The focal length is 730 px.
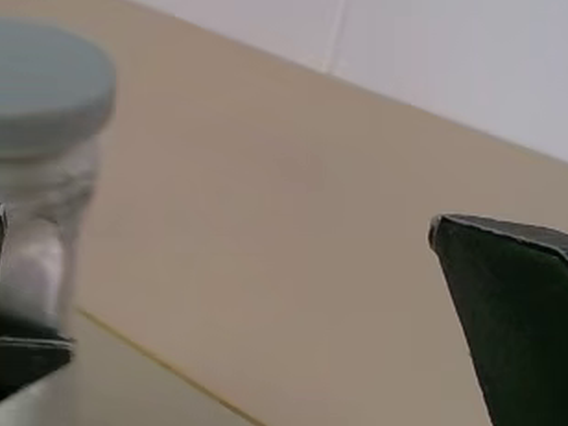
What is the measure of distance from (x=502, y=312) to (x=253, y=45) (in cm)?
62.5

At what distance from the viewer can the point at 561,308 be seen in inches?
3.15

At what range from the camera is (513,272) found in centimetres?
8.9

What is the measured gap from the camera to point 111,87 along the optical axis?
133 mm

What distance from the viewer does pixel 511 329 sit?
89 millimetres

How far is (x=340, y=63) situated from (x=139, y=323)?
39.5cm

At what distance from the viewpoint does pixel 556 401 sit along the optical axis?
0.082 m

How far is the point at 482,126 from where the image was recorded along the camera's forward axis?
0.633 metres

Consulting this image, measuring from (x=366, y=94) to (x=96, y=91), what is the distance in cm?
51.2

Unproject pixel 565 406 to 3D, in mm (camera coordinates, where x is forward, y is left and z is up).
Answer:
(80, -28, -20)

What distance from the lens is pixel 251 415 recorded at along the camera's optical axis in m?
0.307

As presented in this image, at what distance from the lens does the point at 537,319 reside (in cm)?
8.4

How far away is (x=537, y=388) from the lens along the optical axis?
8.5cm

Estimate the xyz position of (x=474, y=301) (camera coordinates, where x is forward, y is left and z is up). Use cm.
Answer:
(9.8, -2.4, -1.1)

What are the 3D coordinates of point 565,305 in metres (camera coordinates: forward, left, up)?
(0.079, -0.028, -0.009)
